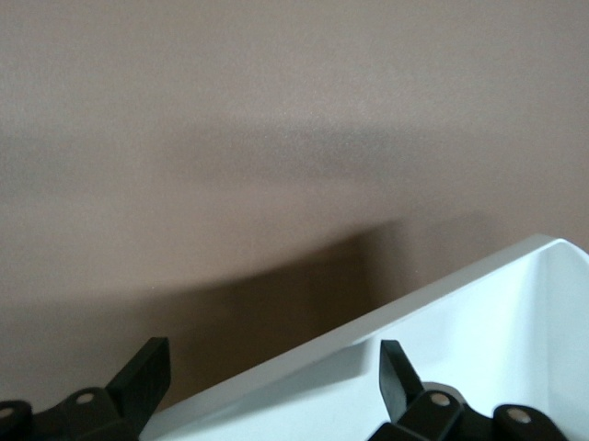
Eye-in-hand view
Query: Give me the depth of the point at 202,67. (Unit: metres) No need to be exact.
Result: 0.18
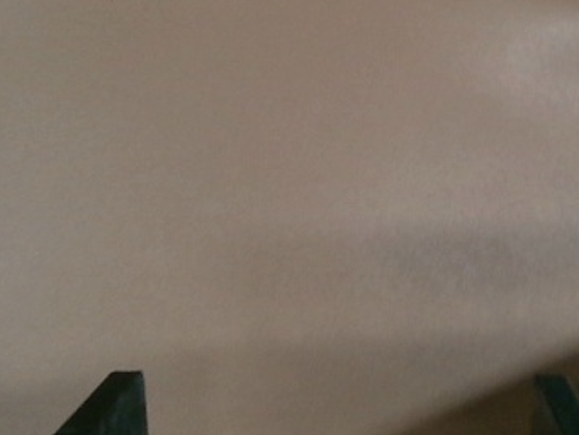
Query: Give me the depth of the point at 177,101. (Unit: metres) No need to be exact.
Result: 0.31
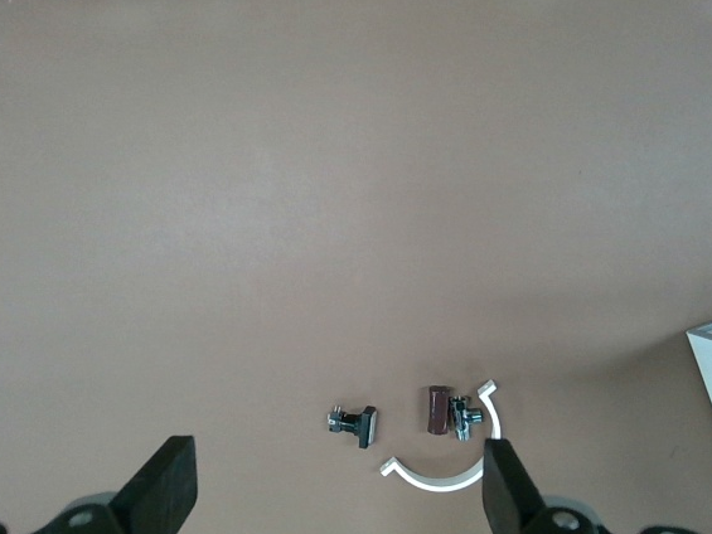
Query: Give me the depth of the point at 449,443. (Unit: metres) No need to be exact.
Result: 0.68
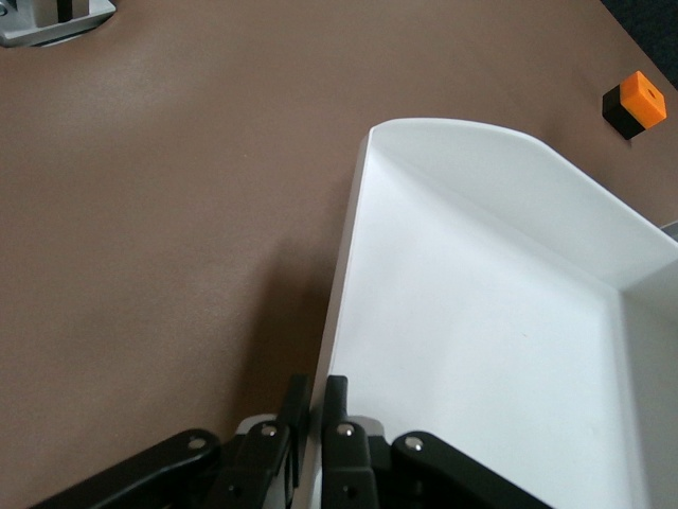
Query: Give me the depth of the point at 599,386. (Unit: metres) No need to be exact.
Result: 0.28
